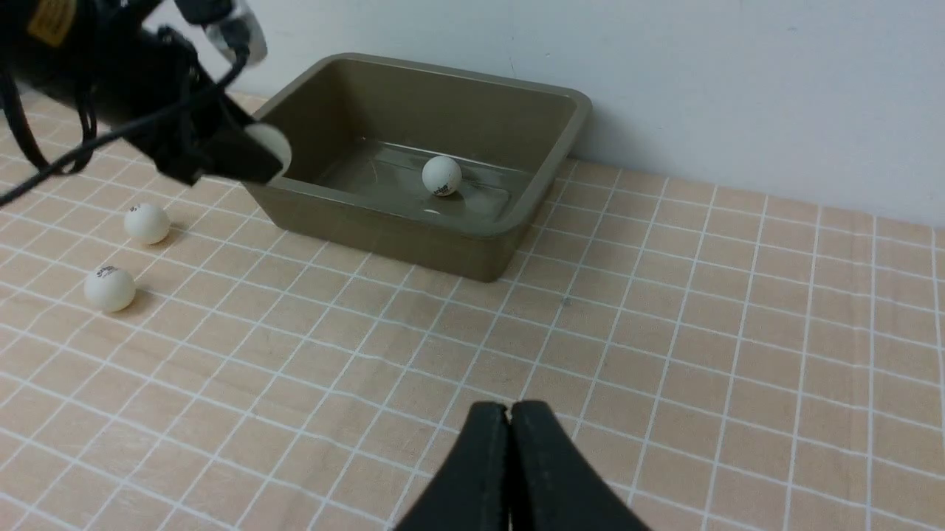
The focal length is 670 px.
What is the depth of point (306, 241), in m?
0.65
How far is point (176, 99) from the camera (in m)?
0.37
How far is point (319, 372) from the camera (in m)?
0.54
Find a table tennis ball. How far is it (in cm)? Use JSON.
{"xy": [441, 174], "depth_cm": 66.0}
